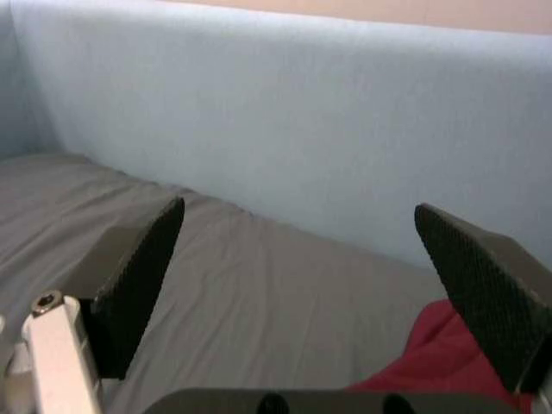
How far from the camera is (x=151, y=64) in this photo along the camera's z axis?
0.56 m

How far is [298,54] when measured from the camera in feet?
1.51

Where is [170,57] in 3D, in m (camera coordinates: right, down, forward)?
(-0.200, -0.221, 0.540)

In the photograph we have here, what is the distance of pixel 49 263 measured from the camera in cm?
43.7

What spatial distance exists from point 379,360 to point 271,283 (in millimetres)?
173

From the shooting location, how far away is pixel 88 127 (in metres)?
0.68

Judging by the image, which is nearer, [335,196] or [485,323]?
[485,323]

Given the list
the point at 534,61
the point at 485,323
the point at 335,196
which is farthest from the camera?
the point at 335,196

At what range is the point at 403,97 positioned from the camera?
0.43 metres

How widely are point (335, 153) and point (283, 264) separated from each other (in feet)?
0.56

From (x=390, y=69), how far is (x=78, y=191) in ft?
2.05

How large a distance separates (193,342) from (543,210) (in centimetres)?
52.5

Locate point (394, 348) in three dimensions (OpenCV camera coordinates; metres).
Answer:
(0.160, 0.139, 0.368)

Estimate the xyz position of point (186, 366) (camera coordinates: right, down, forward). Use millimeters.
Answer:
(-105, 143, 339)

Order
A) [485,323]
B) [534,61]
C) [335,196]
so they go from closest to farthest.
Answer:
[485,323] < [534,61] < [335,196]

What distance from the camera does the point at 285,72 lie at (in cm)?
47.5

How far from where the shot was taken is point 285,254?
49.2 cm

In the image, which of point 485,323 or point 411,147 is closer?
point 485,323

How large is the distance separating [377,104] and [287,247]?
0.764 ft

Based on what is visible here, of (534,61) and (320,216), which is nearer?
(534,61)

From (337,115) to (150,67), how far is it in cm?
38.1

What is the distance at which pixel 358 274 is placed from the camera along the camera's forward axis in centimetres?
46.3

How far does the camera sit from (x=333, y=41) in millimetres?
439
